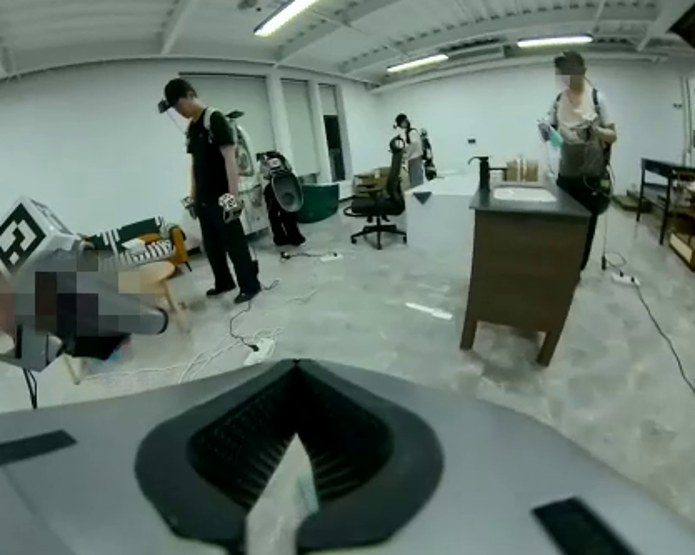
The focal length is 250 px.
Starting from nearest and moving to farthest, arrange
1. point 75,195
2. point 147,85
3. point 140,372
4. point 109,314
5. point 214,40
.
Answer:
point 109,314
point 140,372
point 75,195
point 147,85
point 214,40

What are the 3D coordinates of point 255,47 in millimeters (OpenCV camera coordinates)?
(-1195, -3267, 2523)

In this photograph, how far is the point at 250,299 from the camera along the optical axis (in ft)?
6.268

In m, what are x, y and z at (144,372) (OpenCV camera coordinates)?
(-1.149, 0.611, 1.171)

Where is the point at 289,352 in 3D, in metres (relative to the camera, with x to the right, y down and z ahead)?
(-0.319, 0.431, 1.400)

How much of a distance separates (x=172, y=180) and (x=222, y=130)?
6.064 ft

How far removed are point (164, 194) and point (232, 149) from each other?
1.874m

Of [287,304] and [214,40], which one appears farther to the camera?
[214,40]

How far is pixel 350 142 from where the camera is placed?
4.766 m

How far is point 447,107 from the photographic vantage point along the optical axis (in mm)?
4462

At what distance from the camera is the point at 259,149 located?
3414 mm

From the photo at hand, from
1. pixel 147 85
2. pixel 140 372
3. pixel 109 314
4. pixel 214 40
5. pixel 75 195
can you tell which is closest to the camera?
pixel 109 314

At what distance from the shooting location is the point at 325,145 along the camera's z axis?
4362mm

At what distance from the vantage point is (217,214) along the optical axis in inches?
59.02

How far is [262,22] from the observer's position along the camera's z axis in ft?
5.396

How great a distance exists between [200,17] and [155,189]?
207.8 cm

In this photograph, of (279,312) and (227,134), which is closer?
(227,134)

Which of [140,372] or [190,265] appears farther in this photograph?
[190,265]

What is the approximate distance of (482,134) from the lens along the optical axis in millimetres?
4418

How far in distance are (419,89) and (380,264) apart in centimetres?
455.9

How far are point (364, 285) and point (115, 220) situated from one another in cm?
275.6

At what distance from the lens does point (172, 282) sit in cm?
220.5

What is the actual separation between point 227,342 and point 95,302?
1.452m
